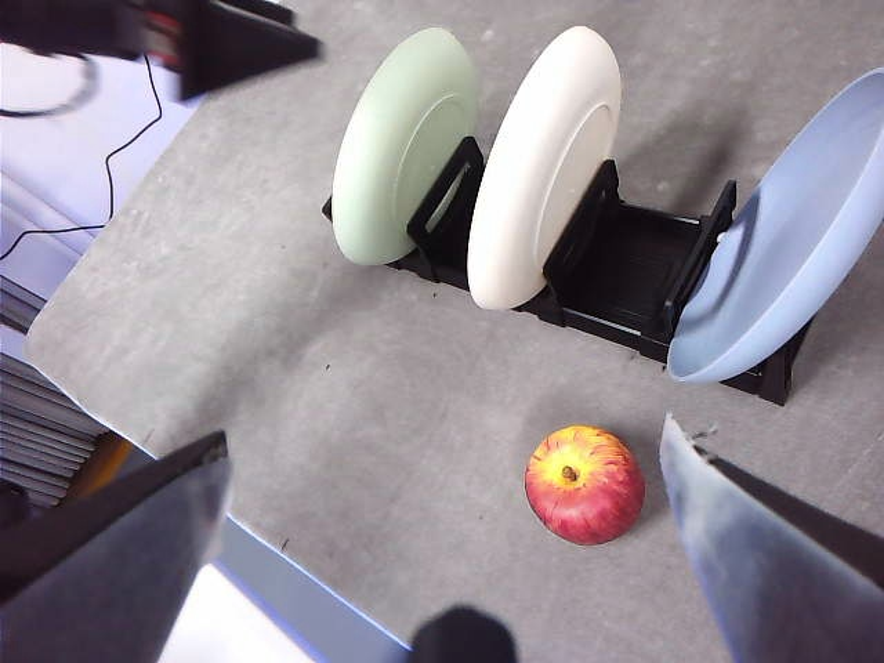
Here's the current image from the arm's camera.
[request] is it lined up with the plate @ (x=401, y=144) within 3 centimeters or not
Yes or no?
[reply] No
[request] How much more must the gripper move forward for its fingers to be level with the plate @ (x=401, y=144)?
[reply] 35.1 centimeters
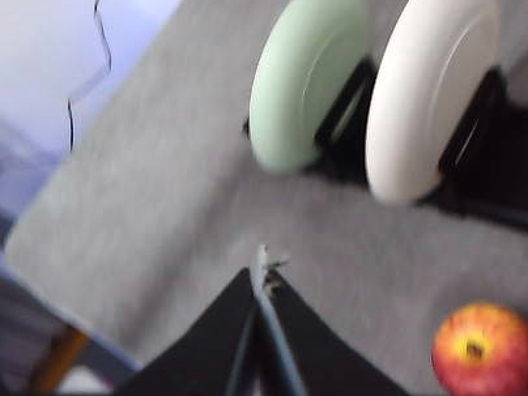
[request] How much more must the gripper move forward for its fingers to be level with the green plate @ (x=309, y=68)?
[reply] 39.4 centimeters
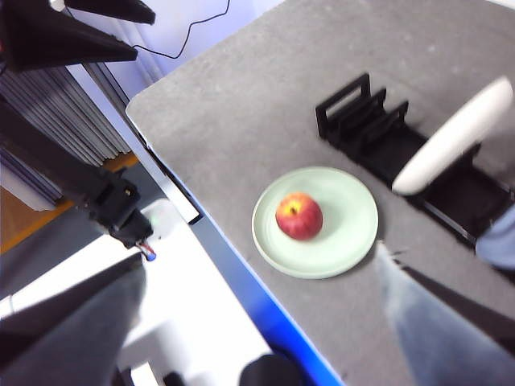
[request] How much more must the gripper move forward for its fingers to be level with the apple?
[reply] 37.5 centimeters
